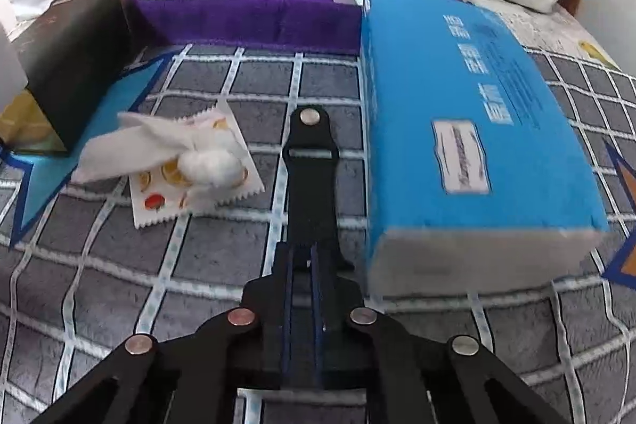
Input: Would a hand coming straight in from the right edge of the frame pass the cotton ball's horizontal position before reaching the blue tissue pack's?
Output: No
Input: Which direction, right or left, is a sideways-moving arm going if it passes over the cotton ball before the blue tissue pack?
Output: Right
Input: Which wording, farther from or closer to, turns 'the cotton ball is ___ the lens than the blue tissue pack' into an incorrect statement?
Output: Closer to
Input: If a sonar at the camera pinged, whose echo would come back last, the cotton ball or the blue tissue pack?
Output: The cotton ball
